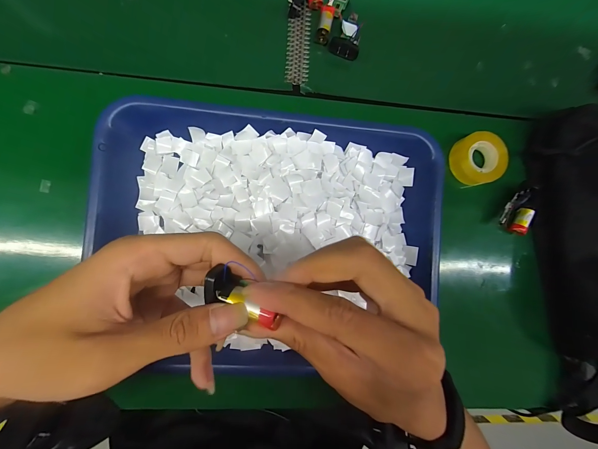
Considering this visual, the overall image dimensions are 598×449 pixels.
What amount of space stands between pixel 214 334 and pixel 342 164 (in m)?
0.201

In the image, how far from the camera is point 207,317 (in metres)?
0.126

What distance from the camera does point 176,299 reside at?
17.0cm

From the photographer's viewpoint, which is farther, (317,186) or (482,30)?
(482,30)

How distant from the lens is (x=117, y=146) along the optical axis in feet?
0.786

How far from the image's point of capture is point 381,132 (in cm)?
25.8

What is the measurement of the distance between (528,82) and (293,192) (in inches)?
12.63

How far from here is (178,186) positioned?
0.261 m

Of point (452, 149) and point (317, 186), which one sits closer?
point (317, 186)

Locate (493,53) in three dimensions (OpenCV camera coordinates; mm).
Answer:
(236, -206, 306)

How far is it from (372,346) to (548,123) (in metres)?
0.345

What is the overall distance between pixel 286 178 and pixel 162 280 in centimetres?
14.3

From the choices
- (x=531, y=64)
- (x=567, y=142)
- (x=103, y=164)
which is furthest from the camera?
(x=531, y=64)

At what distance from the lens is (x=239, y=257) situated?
0.148 metres

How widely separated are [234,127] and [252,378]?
0.967 ft

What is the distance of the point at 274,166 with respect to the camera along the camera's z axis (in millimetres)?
252

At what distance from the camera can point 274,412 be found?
12.41 inches

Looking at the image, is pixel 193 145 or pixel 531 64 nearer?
pixel 193 145

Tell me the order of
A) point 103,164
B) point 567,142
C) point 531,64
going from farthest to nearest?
point 531,64 → point 567,142 → point 103,164

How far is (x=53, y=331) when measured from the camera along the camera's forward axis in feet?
0.365

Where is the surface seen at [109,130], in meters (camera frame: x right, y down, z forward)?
(-0.174, -0.087, 0.232)

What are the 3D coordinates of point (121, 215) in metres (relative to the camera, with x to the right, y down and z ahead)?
(-0.173, -0.008, 0.246)

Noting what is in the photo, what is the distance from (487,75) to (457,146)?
0.336 feet
